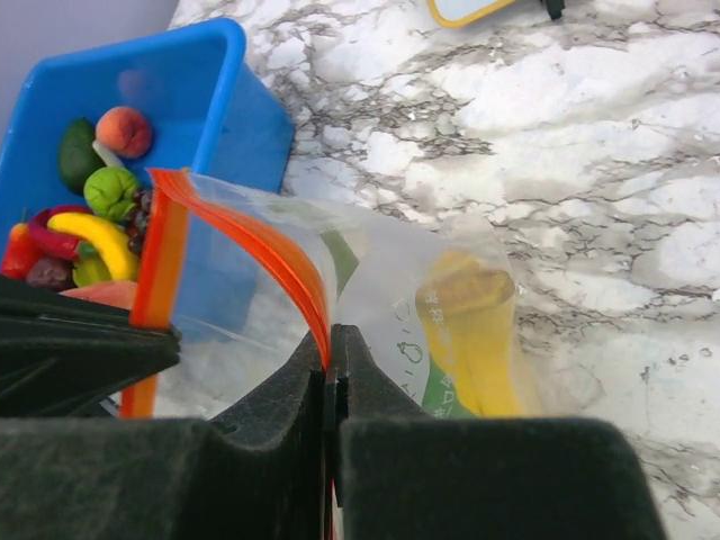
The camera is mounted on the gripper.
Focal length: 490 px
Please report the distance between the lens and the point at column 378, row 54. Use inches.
Somewhere near 19.3 inches.
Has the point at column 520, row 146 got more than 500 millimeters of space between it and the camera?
No.
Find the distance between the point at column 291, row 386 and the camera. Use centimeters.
9.3 centimeters, roughly.
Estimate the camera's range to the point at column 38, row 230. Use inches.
Looks like 22.1 inches.
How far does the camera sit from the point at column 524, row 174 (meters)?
0.384 meters from the camera.
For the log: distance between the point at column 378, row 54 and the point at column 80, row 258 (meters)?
Around 0.386 meters.
